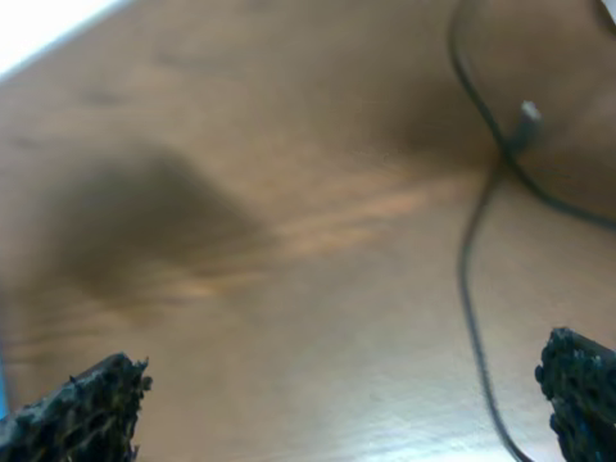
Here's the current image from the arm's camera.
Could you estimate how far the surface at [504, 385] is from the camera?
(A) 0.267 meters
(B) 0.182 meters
(A)
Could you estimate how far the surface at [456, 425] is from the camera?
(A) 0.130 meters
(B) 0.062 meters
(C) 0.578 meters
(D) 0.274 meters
(D)
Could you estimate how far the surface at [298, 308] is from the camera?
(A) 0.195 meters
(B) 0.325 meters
(B)
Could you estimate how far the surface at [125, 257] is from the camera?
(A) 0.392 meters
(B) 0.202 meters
(A)
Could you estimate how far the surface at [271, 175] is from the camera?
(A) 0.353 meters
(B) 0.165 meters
(A)
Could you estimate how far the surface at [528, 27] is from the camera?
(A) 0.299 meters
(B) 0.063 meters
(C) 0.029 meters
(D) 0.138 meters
(A)
